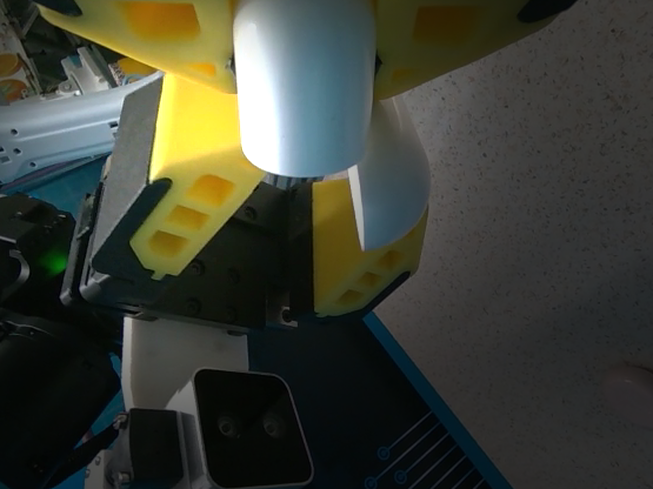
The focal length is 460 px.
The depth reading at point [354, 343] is 0.704 m.
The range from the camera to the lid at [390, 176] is 0.094 m.
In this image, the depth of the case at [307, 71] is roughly 0.060 m.
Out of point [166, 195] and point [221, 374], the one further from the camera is point [221, 374].
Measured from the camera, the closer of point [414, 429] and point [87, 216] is point [87, 216].
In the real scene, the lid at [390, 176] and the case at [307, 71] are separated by 0.039 m, point to point.
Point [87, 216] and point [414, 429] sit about 0.612 m from each other.
